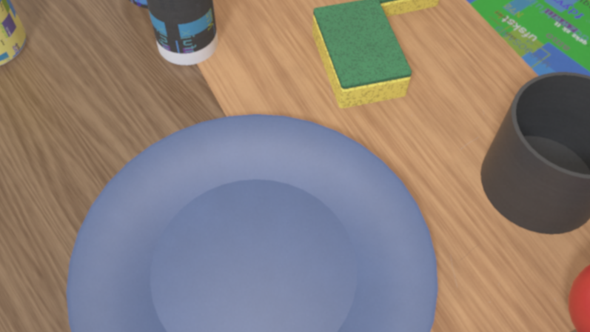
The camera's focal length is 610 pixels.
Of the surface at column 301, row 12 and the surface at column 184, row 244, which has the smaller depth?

The surface at column 184, row 244

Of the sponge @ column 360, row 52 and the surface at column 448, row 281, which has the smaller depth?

The surface at column 448, row 281

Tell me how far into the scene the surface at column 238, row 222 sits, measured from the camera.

46.5 cm

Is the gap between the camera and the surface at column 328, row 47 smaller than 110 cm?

Yes

